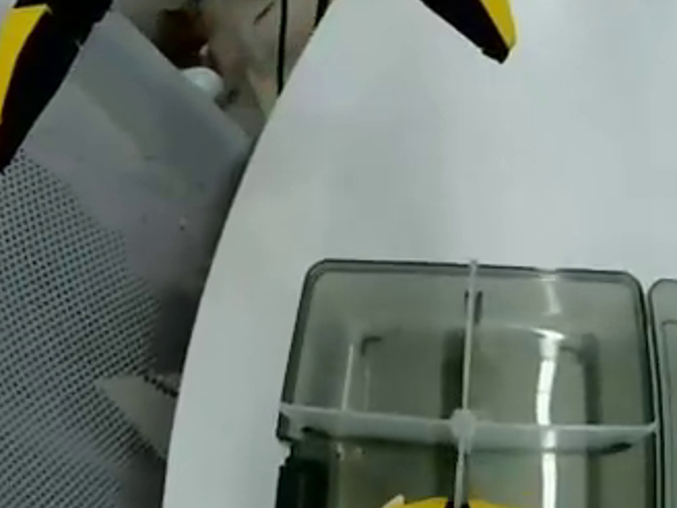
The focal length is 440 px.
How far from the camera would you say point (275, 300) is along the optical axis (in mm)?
206

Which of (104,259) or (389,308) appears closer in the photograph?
(389,308)

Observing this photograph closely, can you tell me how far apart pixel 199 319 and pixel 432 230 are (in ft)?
0.404

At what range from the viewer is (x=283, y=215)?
0.762ft

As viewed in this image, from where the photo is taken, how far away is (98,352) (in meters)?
0.194

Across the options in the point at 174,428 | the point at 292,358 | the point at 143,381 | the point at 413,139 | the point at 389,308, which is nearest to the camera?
the point at 292,358

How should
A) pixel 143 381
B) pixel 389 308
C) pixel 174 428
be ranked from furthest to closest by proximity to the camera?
pixel 143 381
pixel 174 428
pixel 389 308

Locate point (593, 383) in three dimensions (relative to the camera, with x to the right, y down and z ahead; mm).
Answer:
(96, 49, 141)

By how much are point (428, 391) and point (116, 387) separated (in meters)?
0.155

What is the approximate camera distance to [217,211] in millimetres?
257

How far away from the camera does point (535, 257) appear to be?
18.0cm

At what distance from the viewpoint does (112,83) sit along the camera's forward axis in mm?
204

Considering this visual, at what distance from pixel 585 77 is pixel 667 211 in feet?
0.380

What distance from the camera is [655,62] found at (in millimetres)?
235

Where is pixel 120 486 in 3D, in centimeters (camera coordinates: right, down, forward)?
(-11.8, 10.7, 17.9)

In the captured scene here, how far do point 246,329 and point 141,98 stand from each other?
0.142 meters

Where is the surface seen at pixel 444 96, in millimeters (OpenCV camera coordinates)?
(60, -99, 253)

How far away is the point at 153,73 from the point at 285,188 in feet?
0.353

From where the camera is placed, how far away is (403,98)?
261 mm

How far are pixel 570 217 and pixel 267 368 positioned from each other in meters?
0.157

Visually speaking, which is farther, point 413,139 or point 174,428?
point 413,139

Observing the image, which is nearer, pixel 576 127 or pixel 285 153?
pixel 576 127

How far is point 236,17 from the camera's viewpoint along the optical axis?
67.8cm
